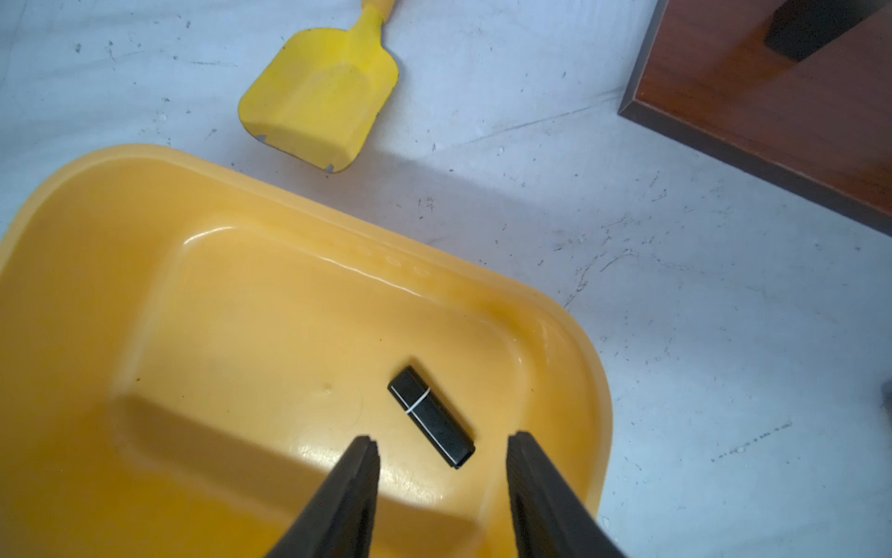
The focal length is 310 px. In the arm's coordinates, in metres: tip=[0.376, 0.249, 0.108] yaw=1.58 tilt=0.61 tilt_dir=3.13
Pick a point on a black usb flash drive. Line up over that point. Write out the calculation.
Black usb flash drive: pixel (431, 417)
Spot straight below the gripper: (440, 392)
Offset right in the image ≈ -0.004 m
Offset up in the image ≈ -0.011 m
Image right, in the arm's axes = (cos(yaw), sin(yaw)) = (cos(1.58), sin(1.58)) = (-0.009, 1.000)
Image up, in the arm's axes = (-sin(yaw), cos(yaw)) = (-1.000, -0.009)
Move = offset right × image right + offset up × image up = -0.004 × (-0.009, 1.000) + (-0.011) × (-1.000, -0.009) = (0.011, -0.004) m
Target = tip + move = (0.376, 0.249) + (0.011, -0.004) = (0.387, 0.245) m
Distance to move = √(0.011² + (-0.004)²) = 0.012 m
Lined up to begin with (within 0.02 m)? 0.012 < 0.02, so yes
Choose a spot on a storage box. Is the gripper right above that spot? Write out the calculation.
Storage box: pixel (96, 270)
Spot straight below the gripper: (440, 392)
Offset right in the image ≈ -0.170 m
Offset up in the image ≈ 0.058 m
Image right, in the arm's axes = (cos(yaw), sin(yaw)) = (cos(1.58), sin(1.58)) = (-0.009, 1.000)
Image up, in the arm's axes = (-sin(yaw), cos(yaw)) = (-1.000, -0.009)
Move = offset right × image right + offset up × image up = -0.170 × (-0.009, 1.000) + 0.058 × (-1.000, -0.009) = (-0.056, -0.171) m
Target = tip + move = (0.376, 0.249) + (-0.056, -0.171) = (0.320, 0.078) m
Distance to move = √((-0.056)² + (-0.171)²) = 0.180 m
Lined up (within 0.02 m)? 0.180 ≥ 0.02, so no
